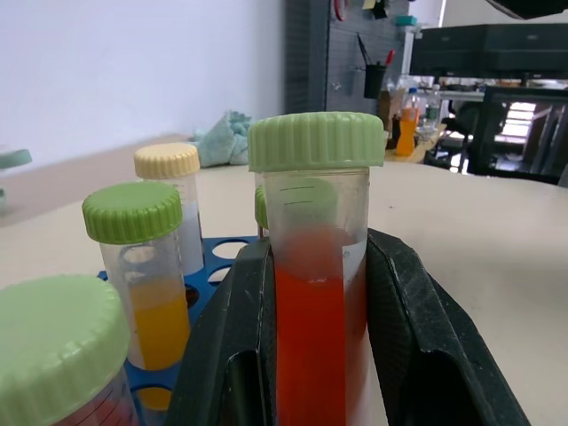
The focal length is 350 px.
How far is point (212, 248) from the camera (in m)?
0.241
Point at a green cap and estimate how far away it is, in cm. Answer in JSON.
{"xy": [133, 212], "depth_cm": 12.3}
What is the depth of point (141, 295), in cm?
14.0
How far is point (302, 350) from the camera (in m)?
0.084
